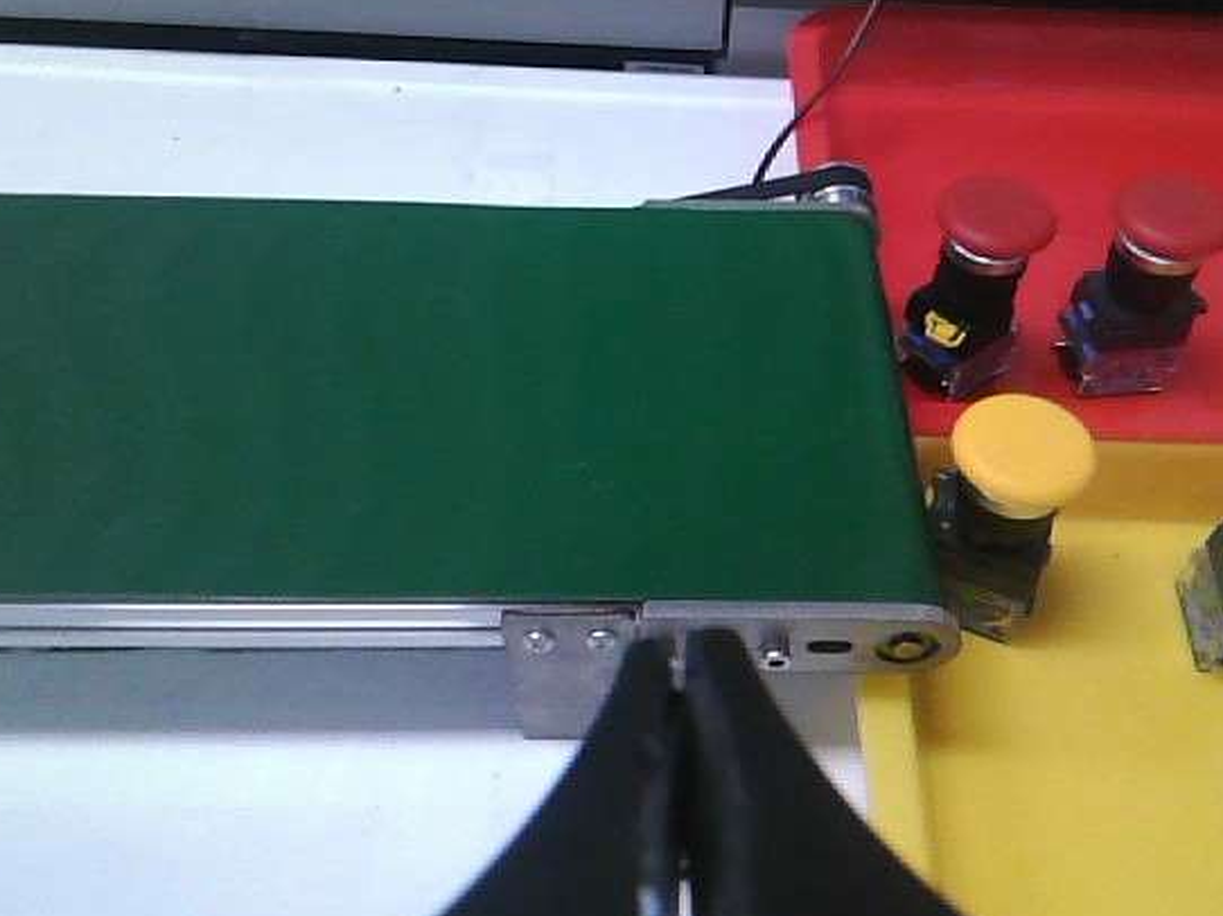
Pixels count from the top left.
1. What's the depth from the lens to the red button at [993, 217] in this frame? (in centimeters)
35.5 cm
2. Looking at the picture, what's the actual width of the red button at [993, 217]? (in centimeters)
3.6 cm
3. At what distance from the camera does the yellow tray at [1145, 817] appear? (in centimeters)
31.1 cm
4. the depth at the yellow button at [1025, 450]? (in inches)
11.7 in
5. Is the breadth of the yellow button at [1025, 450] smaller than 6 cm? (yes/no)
yes
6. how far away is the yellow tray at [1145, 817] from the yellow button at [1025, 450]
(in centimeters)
11.0 cm
